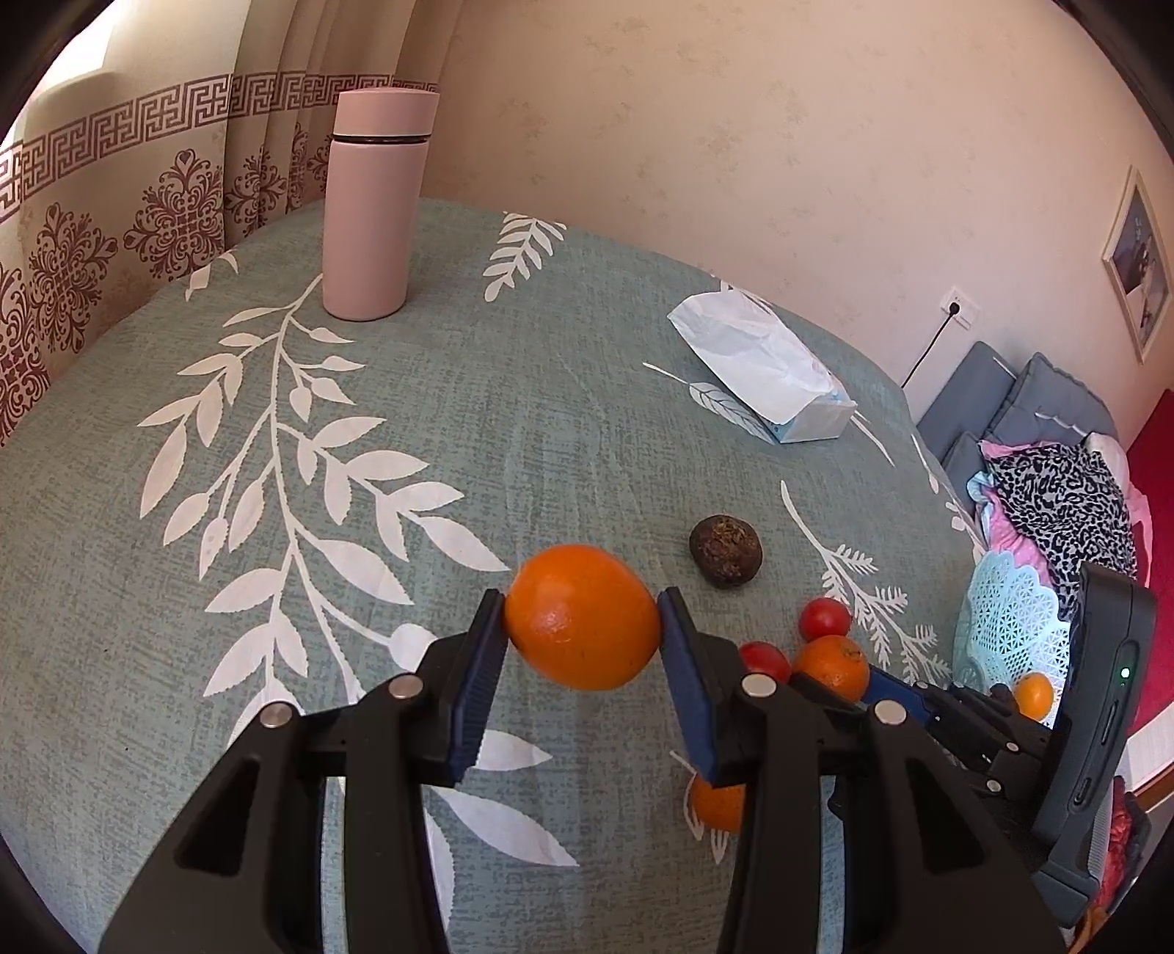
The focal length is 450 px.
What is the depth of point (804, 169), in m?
0.764
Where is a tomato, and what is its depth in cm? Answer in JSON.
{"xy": [825, 617], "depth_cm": 19.6}
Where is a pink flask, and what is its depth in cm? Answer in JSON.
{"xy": [381, 127], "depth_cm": 17.7}
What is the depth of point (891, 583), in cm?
26.1
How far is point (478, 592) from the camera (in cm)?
17.6
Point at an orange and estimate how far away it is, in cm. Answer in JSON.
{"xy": [580, 617], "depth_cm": 10.5}
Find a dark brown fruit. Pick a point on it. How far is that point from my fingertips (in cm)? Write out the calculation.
Where the fingertips would meet: pixel (580, 602), depth ≈ 13.1 cm
Dark brown fruit: pixel (723, 544), depth ≈ 20.9 cm
Forward = object depth − fingertip depth = 20.9 − 13.1 = 7.8 cm
Right of the fingertips ≈ 6.9 cm
Down from the fingertips ≈ -0.6 cm
Distance = √(forward² + right² + down²) = √(7.8² + 6.9² + (-0.6)²) = 10.4 cm
